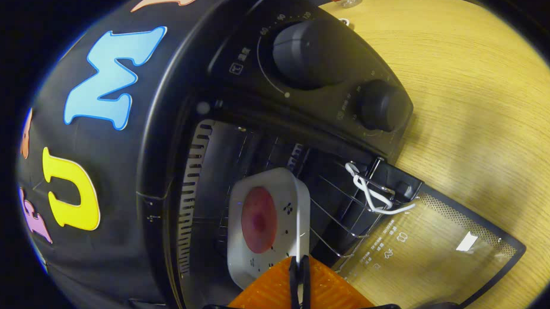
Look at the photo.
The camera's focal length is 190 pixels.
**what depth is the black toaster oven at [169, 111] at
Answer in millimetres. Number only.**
61

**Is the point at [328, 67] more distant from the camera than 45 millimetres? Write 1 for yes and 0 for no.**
1

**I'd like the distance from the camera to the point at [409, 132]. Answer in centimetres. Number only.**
16.8

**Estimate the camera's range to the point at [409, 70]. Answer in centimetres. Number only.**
17.7

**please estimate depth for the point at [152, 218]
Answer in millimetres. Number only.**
69

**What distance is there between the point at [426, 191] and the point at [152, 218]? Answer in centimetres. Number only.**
16.8

